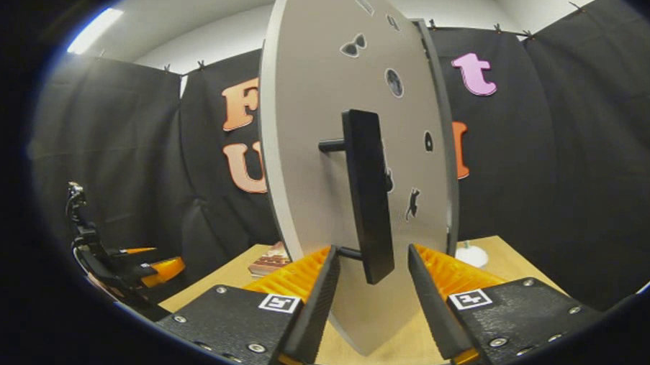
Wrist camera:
The camera's distance to the spot at (527, 182) is greater than its distance to the spot at (287, 3) by 0.70 metres.
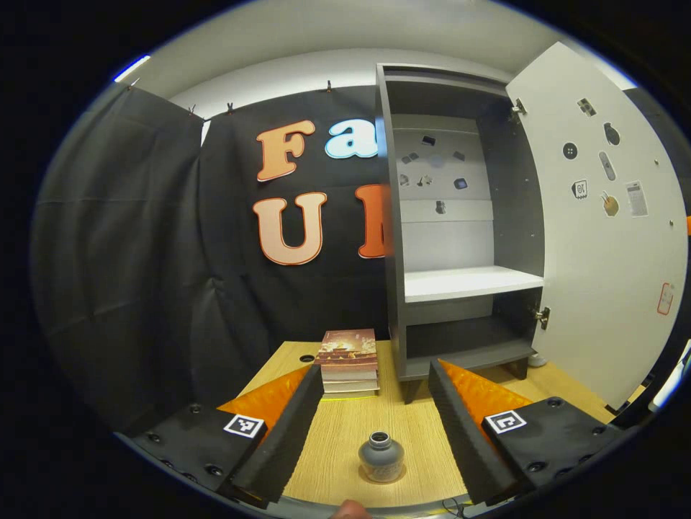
The camera's distance to the spot at (447, 202) is greater than its distance to the spot at (450, 386) by 0.59 metres.
